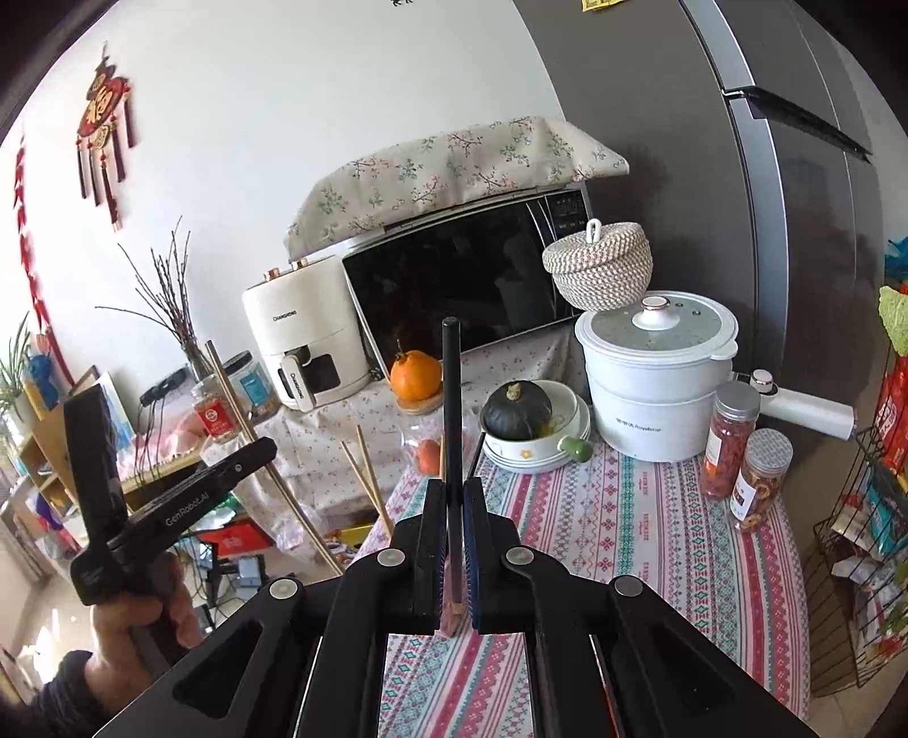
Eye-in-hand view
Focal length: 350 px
The dark green squash is roughly 10 centimeters across.
From the lens, the woven basket is about 41 centimeters away.
In terms of distance to the camera, between the dark green squash and the white cooker the larger belongs to the dark green squash.
